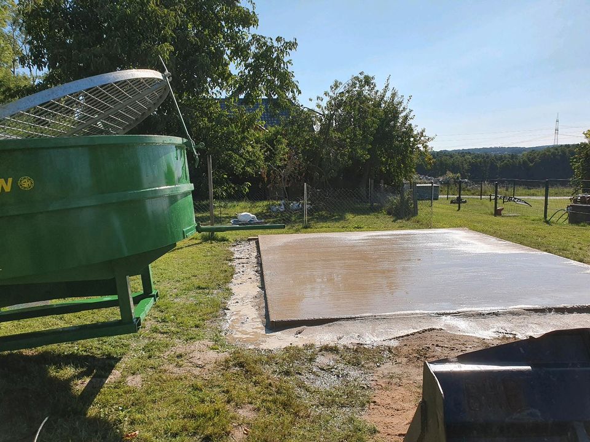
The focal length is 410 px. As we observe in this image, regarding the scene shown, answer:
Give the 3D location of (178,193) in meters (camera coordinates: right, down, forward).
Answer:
(-0.89, -0.21, 3.13)

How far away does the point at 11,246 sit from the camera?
238 centimetres

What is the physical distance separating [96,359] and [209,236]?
635 cm

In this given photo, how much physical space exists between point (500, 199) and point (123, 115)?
2614 cm

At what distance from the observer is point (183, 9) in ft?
43.2

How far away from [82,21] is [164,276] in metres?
10.3

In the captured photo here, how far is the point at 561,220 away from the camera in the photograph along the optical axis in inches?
568

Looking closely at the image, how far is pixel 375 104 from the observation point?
18297 millimetres

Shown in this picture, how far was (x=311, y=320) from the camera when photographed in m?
4.59

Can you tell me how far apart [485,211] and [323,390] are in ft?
56.8

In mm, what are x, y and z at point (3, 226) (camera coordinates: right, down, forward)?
(-1664, 30, 2346)

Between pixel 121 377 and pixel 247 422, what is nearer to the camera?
pixel 247 422

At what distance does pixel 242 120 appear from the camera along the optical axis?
604 inches

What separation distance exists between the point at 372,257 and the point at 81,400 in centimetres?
542

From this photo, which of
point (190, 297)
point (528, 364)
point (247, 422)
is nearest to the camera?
point (528, 364)

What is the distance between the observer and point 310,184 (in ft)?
61.2

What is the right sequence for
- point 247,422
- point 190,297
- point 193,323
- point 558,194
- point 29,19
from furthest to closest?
1. point 558,194
2. point 29,19
3. point 190,297
4. point 193,323
5. point 247,422

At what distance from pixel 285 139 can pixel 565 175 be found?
252 feet

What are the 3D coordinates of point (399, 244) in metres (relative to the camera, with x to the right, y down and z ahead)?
(2.22, 0.51, 8.77)

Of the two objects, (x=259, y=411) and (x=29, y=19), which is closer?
(x=259, y=411)

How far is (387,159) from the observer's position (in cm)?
1919

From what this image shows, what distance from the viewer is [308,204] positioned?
16.3 meters
